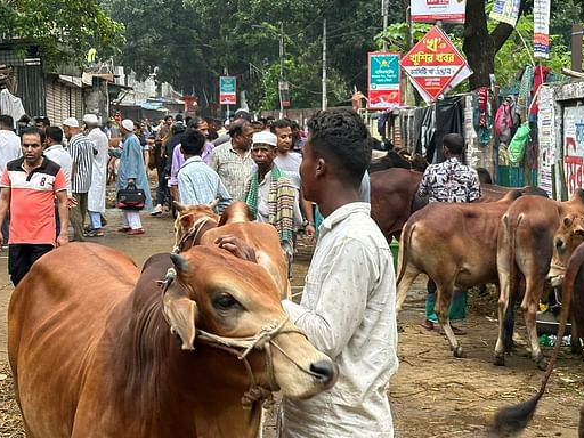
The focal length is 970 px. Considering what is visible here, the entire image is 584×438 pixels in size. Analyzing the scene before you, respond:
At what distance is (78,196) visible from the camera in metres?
16.0

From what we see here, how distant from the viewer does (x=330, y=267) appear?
294 cm

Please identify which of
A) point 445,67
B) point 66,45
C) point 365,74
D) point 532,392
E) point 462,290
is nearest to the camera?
point 532,392

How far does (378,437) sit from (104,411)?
95 centimetres

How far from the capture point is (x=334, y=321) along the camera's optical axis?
288 centimetres

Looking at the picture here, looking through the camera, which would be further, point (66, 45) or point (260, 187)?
point (66, 45)

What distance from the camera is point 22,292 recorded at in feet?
16.1

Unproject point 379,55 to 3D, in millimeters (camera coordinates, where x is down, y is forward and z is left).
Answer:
(-3708, 21814, -1977)

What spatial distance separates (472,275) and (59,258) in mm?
5150

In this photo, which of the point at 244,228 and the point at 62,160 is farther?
the point at 62,160

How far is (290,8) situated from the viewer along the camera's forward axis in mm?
45997

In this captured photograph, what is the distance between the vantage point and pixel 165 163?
19175 millimetres

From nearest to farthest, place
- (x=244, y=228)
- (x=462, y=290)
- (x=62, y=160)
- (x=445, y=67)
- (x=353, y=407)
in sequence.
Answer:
(x=353, y=407) → (x=244, y=228) → (x=462, y=290) → (x=62, y=160) → (x=445, y=67)

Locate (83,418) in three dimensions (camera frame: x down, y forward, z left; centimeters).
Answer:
(69, 337, 72)

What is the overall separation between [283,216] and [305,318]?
5.32 meters

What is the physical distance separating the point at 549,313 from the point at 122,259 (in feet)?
18.4

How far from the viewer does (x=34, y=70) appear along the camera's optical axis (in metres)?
28.0

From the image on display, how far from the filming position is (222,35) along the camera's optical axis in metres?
56.3

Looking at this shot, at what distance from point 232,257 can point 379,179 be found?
9501 mm

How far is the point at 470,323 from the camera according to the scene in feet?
35.0

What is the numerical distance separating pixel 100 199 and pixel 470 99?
6450mm

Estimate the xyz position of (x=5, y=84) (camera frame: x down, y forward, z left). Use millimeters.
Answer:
(-3071, 22437, 6565)

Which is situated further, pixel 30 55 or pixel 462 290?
pixel 30 55
